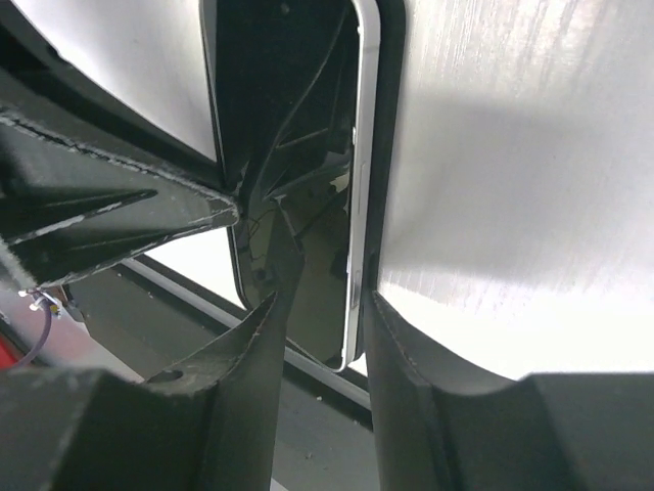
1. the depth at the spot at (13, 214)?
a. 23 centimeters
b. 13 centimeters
b
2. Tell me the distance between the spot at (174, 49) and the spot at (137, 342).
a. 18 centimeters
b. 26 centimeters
b
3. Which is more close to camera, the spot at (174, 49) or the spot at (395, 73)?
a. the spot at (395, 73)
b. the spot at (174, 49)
a
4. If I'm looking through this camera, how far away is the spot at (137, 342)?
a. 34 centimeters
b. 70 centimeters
a
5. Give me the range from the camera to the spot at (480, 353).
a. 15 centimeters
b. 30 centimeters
a
